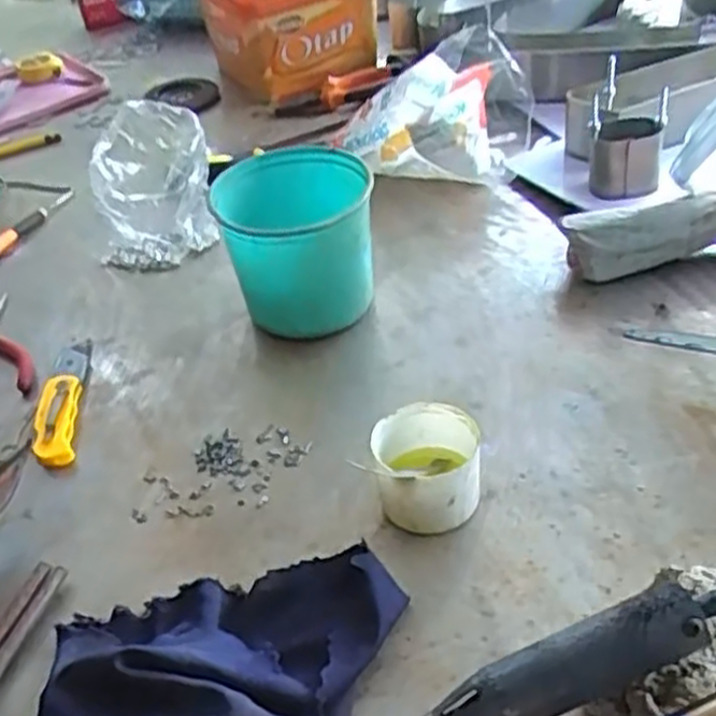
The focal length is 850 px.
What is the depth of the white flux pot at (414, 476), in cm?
52.4
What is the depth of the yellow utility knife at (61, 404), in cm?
63.6
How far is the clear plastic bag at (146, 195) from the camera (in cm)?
72.5
